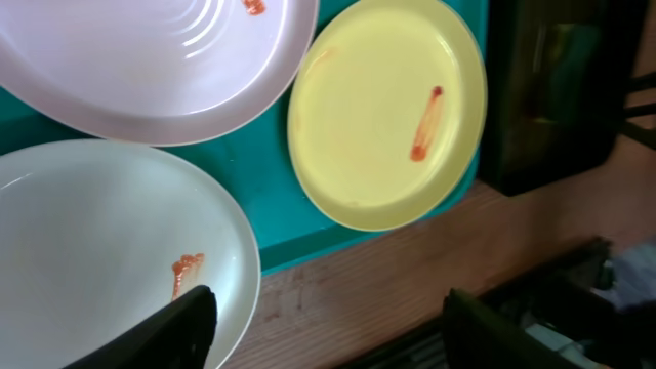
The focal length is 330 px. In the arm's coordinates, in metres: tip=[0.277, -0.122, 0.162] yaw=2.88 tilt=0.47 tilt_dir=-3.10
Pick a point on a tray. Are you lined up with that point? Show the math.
Tray: at (242, 158)
Where the gripper would land: (226, 166)
Gap right in the image ≈ 0.011 m
Gap up in the image ≈ 0.005 m
Image right, in the arm's axes = (cos(yaw), sin(yaw)) = (cos(2.88), sin(2.88)) = (-0.966, 0.259)
Image up, in the arm's axes = (-sin(yaw), cos(yaw)) = (-0.259, -0.966)
Move = gap right * image right + gap up * image up = 0.011 * (-0.966, 0.259) + 0.005 * (-0.259, -0.966) = (-0.012, -0.002) m
Goal = tip + move = (0.277, -0.122) + (-0.012, -0.002) = (0.265, -0.124) m
Length of the move = sqrt((-0.012)^2 + (-0.002)^2) = 0.012 m
Lined up (within 0.02 m)? 0.012 < 0.02, so yes
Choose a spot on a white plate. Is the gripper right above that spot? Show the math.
White plate: at (113, 208)
Where the gripper would land: (226, 166)
Gap right in the image ≈ -0.073 m
Gap up in the image ≈ -0.020 m
Image right, in the arm's axes = (cos(yaw), sin(yaw)) = (cos(2.88), sin(2.88)) = (-0.966, 0.259)
Image up, in the arm's axes = (-sin(yaw), cos(yaw)) = (-0.259, -0.966)
Move = gap right * image right + gap up * image up = -0.073 * (-0.966, 0.259) + (-0.020) * (-0.259, -0.966) = (0.076, 0.000) m
Goal = tip + move = (0.277, -0.122) + (0.076, 0.000) = (0.353, -0.122) m
Length of the move = sqrt(0.076^2 + 0.000^2) = 0.076 m
Lined up (within 0.02 m)? 0.076 >= 0.02, so no
